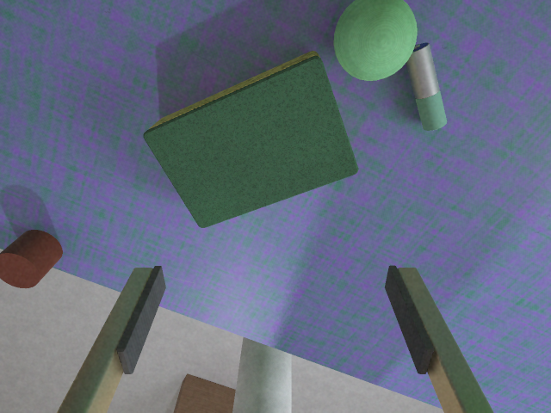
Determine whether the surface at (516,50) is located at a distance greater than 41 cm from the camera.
no
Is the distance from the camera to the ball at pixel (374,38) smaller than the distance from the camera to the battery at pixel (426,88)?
yes
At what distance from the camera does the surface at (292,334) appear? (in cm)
33.5 cm
